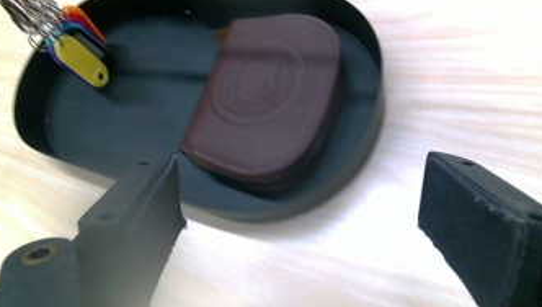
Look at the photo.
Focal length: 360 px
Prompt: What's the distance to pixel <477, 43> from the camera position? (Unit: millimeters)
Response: 204 mm

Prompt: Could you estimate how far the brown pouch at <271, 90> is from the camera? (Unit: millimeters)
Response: 210 mm

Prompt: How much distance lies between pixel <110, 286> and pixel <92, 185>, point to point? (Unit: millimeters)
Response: 216 mm

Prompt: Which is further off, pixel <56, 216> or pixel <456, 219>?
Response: Pixel <56, 216>

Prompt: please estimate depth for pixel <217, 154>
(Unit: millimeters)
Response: 206 mm

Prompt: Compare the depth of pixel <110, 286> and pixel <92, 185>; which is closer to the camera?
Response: Pixel <110, 286>

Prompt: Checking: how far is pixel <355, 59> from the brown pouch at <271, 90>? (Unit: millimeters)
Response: 58 mm

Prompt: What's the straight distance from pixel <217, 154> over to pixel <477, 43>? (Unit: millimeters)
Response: 163 mm

